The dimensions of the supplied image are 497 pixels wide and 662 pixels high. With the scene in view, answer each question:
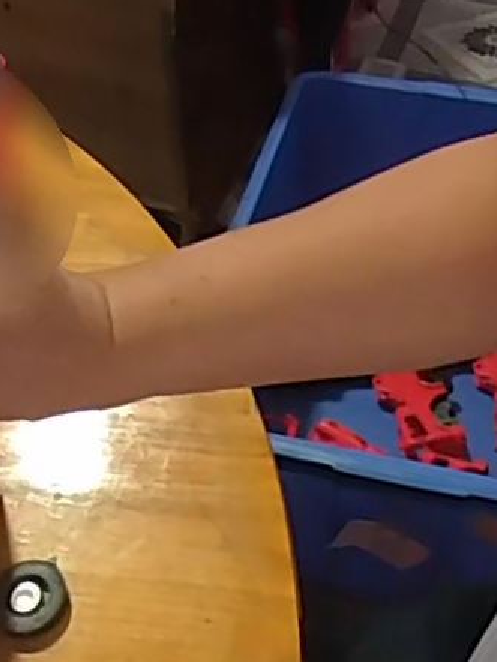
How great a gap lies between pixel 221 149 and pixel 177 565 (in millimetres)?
1269

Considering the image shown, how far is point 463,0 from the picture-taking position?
7.009 ft

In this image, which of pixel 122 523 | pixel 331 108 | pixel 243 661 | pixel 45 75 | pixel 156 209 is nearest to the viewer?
pixel 243 661

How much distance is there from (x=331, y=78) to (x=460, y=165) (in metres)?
0.915

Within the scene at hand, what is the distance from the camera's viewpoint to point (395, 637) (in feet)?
4.052

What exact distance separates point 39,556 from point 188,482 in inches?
2.90

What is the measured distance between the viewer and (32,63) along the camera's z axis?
1.314 metres

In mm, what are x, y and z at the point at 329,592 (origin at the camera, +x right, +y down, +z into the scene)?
(109, 344, 1230)

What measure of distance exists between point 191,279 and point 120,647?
18.5cm

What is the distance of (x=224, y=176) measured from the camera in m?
1.612

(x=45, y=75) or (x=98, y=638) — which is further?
(x=45, y=75)

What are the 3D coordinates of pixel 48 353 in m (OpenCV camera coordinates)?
(-0.053, 0.006, 0.248)

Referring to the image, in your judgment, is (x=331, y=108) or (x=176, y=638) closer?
(x=176, y=638)

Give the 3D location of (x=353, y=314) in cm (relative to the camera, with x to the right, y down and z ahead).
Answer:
(3.8, -0.6, 32.4)

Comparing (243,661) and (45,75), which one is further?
(45,75)

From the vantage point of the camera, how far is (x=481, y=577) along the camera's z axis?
1034mm

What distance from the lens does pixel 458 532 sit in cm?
99.0

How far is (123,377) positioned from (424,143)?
3.271 ft

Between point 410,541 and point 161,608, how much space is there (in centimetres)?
66.1

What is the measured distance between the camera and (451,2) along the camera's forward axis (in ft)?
6.910

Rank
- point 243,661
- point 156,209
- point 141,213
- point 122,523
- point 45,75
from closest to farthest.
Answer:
point 243,661, point 122,523, point 141,213, point 45,75, point 156,209

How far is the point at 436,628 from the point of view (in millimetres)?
1234

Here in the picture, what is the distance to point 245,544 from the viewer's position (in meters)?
0.424
